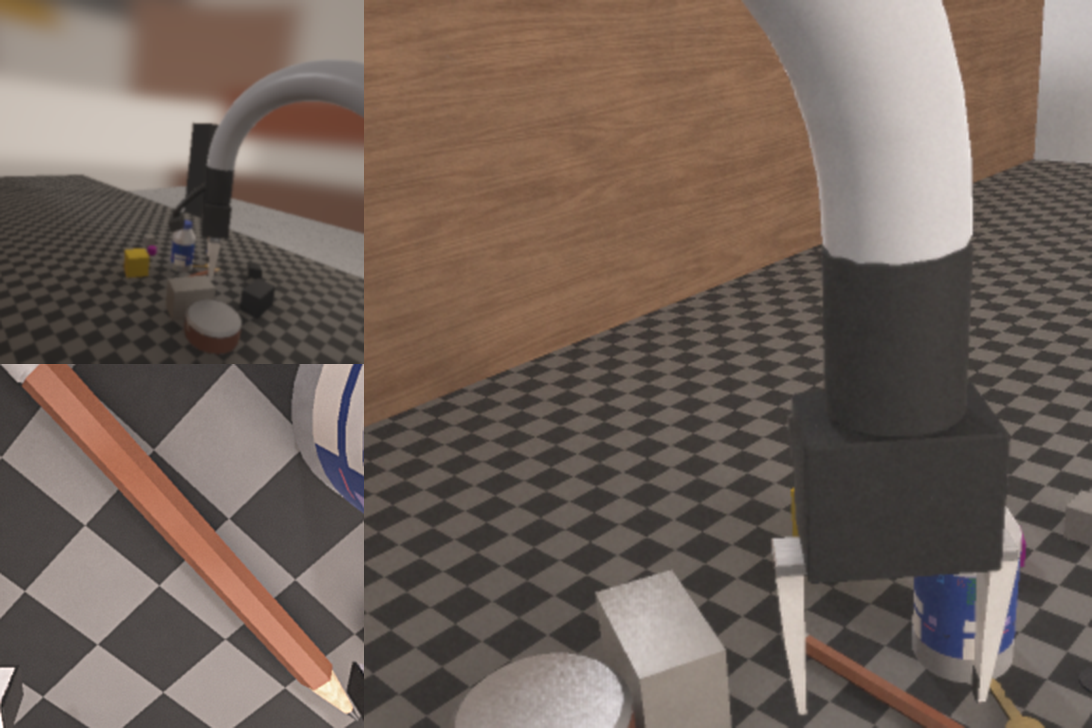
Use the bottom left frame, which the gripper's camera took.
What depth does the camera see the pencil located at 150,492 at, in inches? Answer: Roughly 4.2 inches.
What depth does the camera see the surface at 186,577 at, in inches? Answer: Roughly 5.0 inches.
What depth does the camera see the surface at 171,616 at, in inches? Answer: Roughly 5.2 inches.
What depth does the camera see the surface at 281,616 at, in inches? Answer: Roughly 5.0 inches.
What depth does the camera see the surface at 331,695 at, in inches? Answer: Roughly 5.4 inches.
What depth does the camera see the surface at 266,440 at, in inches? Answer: Roughly 4.5 inches.
